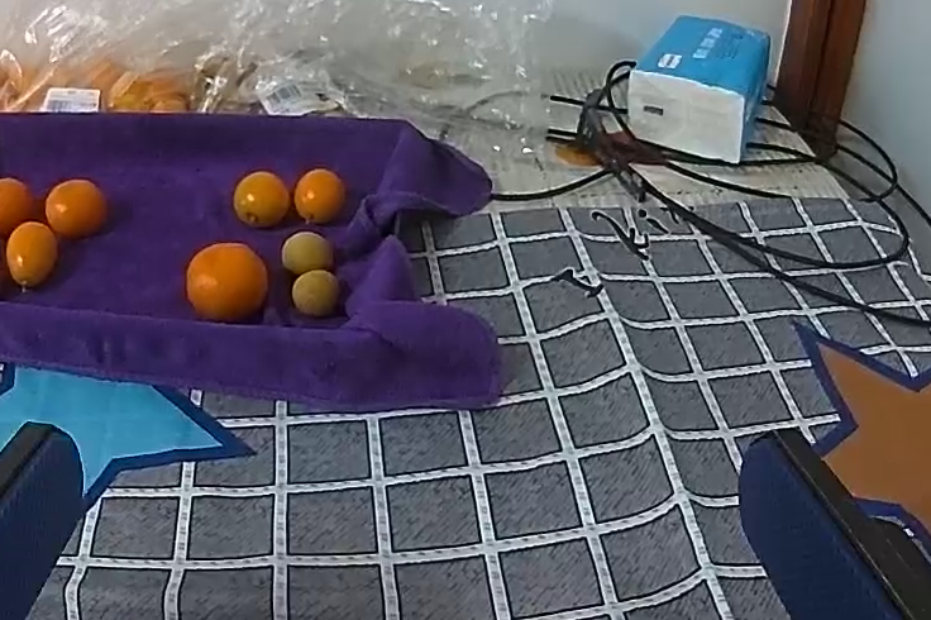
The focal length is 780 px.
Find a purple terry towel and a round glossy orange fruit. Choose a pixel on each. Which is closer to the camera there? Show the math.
Purple terry towel: at (343, 354), depth: about 34.8 cm
Round glossy orange fruit: at (223, 281), depth: about 38.4 cm
Depths: 34.8 < 38.4
Closer to the camera: purple terry towel
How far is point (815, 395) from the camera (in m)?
0.350
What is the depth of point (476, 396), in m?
0.355
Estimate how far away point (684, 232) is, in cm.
46.8
